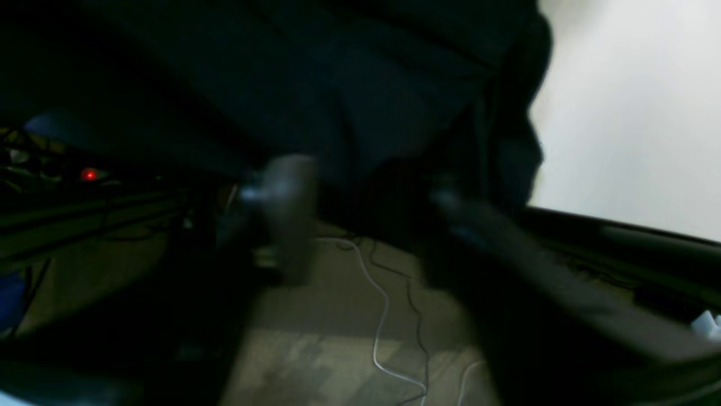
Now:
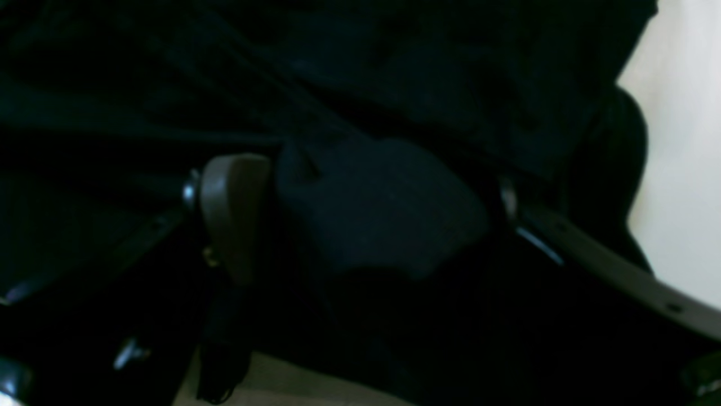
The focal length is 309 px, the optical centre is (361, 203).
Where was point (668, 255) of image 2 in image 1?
[569, 111]
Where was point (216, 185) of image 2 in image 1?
moved
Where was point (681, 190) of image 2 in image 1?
[582, 65]
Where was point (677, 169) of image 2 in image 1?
[581, 49]
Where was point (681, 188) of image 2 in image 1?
[582, 63]
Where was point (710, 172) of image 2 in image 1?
[601, 54]
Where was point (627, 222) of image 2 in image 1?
[545, 75]
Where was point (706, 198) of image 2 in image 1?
[597, 73]
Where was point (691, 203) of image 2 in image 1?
[587, 75]
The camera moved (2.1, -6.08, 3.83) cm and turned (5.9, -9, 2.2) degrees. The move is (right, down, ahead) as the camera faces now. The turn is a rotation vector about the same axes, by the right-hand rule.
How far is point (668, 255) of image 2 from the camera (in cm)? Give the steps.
In image 1: (569, 111)
Lens distortion: small
With the camera's turn undone = (569, 111) rotated by (-5.9, 9, -2.2) degrees = (637, 126)
Disparity in y = 126 − 255 = -129 px
Pixels from centre = 126 − 203 = -77 px
Depth = (focal length × move down − pixels from centre × move ahead) / disparity = (309 × (-6.08) − (-77) × 3.83) / (-129) = (-1878.72 − (-294.91)) / (-129) = -1583.81 / (-129) = 12.3 cm
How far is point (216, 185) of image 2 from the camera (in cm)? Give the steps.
In image 1: it moved, so can't triangulate
Estimated depth ≈ 6.9 cm
